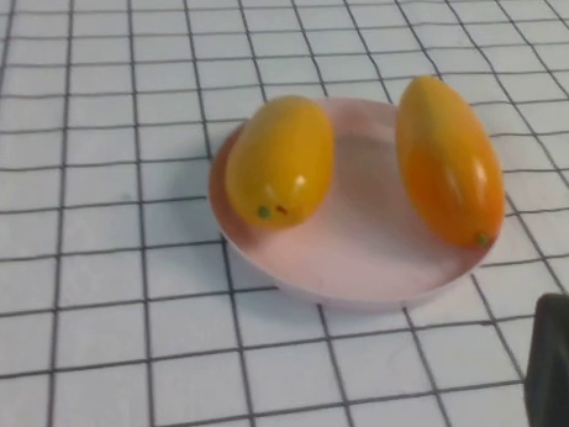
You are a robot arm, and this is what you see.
Does the point at (504, 410) appear closer to the camera than the pink plate at (351, 243) in this picture? True or false?
True
Which is farther from the spot the photo was taken from, the point at (200, 400) or the point at (20, 231)?
The point at (20, 231)
Calculate the distance from the point at (504, 410) to the pink plate at (351, 243). (Unit: centimetres)
Roughly 13.1 centimeters
Let me know the depth of the point at (163, 284). (Unit: centimetres)
Roughly 43.2 centimeters
Find the depth of the point at (195, 289). (Unit: centimetres)
Roughly 42.9 centimeters
please estimate depth for the point at (467, 284)
(Unit: centimetres)
Roughly 43.5 centimeters
